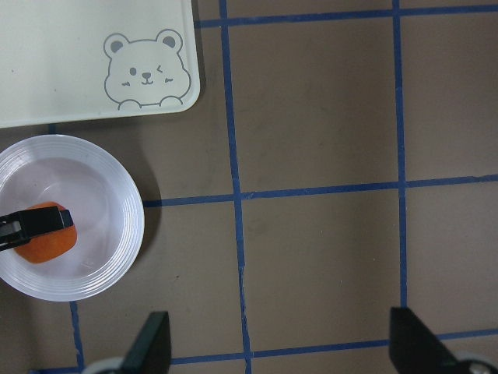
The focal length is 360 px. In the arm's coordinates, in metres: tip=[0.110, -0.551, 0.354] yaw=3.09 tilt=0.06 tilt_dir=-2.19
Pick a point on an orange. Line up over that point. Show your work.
Orange: at (43, 248)
Where the gripper would land: (252, 217)
Gap right in the image ≈ -0.244 m
Gap up in the image ≈ -0.021 m
Image right, in the arm's axes = (cos(yaw), sin(yaw)) = (cos(3.09), sin(3.09)) = (-0.999, 0.052)
Image up, in the arm's axes = (-sin(yaw), cos(yaw)) = (-0.052, -0.999)
Move = gap right × image right + gap up × image up = -0.244 × (-0.999, 0.052) + (-0.021) × (-0.052, -0.999) = (0.245, 0.008) m
Goal = tip + move = (0.110, -0.551) + (0.245, 0.008) = (0.355, -0.543) m
Length of the move = √(0.245² + 0.008²) = 0.245 m
Lined up already (within 0.02 m)? 0.245 ≥ 0.02, so no
